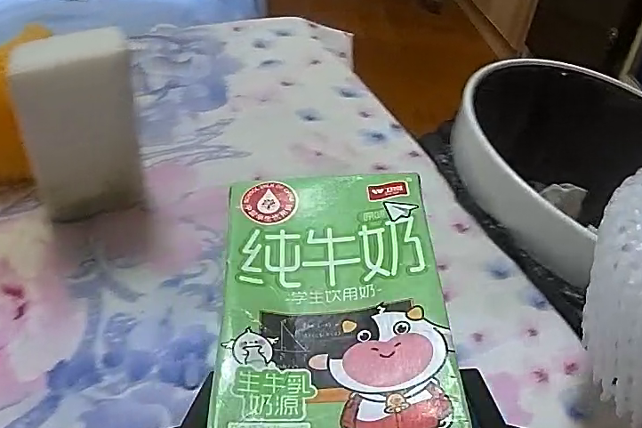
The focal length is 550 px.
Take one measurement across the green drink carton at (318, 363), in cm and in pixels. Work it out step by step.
Real size ~ 4.3 cm
Edge pixels: (216, 369), (455, 356)
Apparent size = sqrt((455 - 216)**2 + (369 - 356)**2) = 239 px
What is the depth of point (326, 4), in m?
1.92
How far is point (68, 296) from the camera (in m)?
0.20
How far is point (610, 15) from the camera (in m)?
1.12
